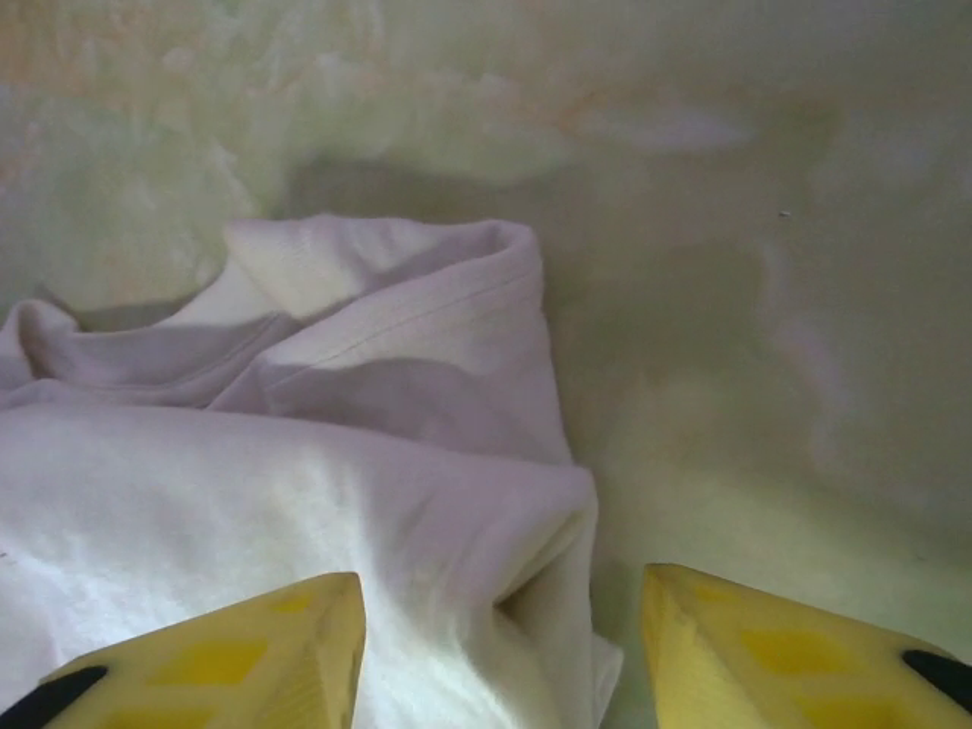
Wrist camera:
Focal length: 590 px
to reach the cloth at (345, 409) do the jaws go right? nope
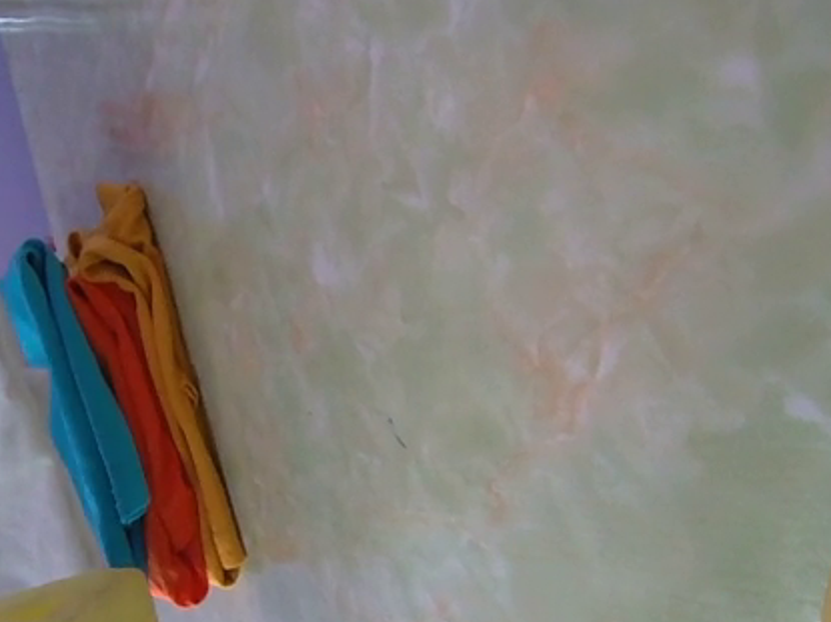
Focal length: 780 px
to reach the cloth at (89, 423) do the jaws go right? nope
